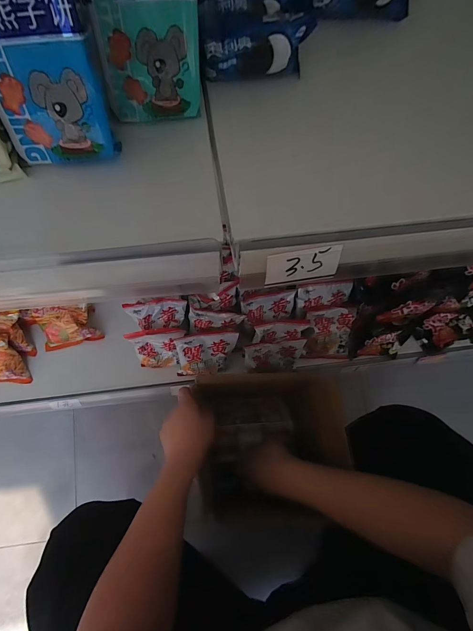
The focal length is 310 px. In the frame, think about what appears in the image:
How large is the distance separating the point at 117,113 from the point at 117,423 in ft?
2.640

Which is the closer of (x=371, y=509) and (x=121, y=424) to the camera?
(x=371, y=509)

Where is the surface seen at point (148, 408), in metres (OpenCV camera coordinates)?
(-0.295, 0.316, 0.953)

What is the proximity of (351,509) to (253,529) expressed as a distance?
0.289m

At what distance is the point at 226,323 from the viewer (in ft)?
2.253

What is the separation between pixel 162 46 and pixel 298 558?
0.822 metres

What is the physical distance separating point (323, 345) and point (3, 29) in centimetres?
69.4

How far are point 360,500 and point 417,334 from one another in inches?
20.23

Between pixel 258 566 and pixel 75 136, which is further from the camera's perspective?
pixel 258 566

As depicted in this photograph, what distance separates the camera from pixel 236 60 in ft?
1.107

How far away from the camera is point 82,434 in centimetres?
77.0

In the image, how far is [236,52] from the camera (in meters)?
0.334

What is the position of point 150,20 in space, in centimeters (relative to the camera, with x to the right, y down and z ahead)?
(-7.3, -23.0, 27.6)

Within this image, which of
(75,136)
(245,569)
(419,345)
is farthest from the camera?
(419,345)

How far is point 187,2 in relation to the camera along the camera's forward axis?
0.890ft

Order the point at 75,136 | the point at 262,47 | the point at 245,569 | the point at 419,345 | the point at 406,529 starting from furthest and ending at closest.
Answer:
the point at 419,345
the point at 245,569
the point at 406,529
the point at 262,47
the point at 75,136

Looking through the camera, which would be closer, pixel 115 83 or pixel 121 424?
pixel 115 83

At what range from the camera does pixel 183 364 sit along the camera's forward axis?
69.3 centimetres

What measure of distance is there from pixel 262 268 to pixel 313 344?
483 millimetres

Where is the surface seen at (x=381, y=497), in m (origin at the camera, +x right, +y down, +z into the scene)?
(0.206, 0.272, 0.446)

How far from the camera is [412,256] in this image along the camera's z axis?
70.7 cm

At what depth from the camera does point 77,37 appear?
0.230 meters

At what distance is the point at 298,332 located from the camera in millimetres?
713
